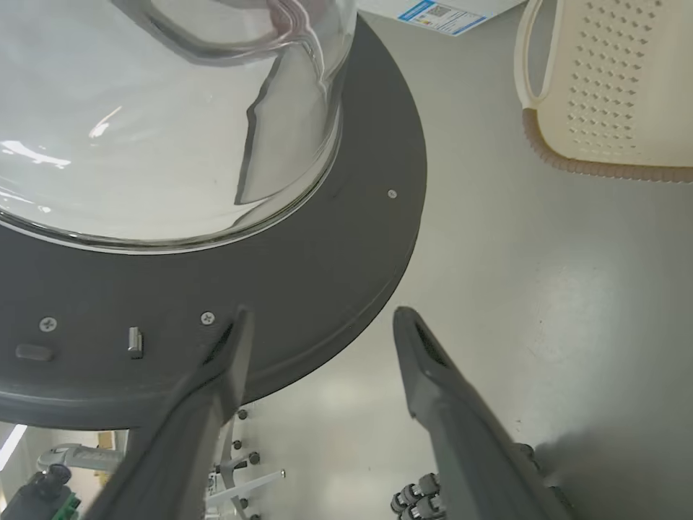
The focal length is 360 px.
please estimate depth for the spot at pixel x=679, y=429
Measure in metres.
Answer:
0.362
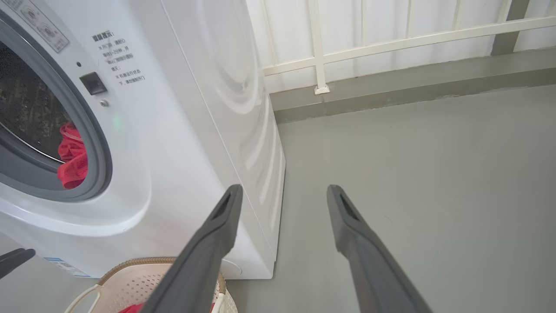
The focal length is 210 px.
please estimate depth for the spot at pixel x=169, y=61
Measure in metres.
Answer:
0.208
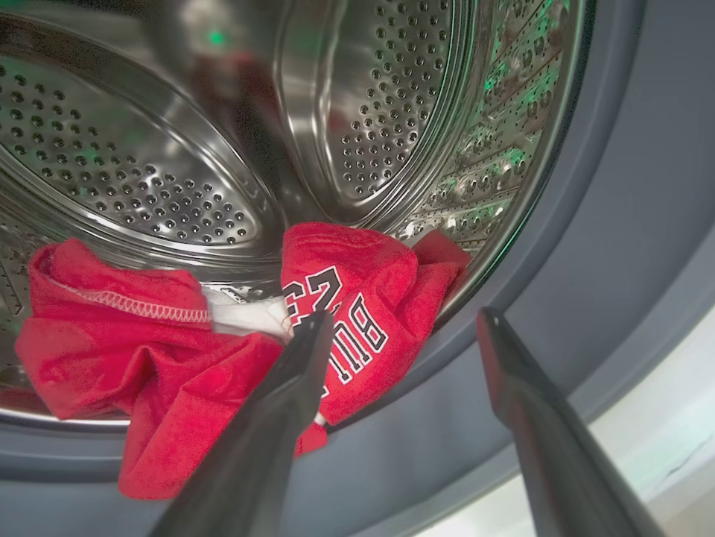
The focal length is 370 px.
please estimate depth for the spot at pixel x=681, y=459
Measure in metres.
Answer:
0.129
